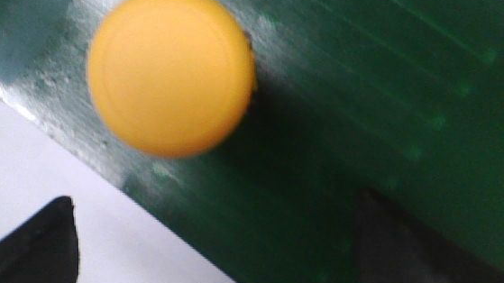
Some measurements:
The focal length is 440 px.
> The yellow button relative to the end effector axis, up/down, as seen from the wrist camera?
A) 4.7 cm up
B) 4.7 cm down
A
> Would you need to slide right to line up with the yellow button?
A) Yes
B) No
B
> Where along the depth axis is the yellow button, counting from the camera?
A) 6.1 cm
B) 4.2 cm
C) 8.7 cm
C
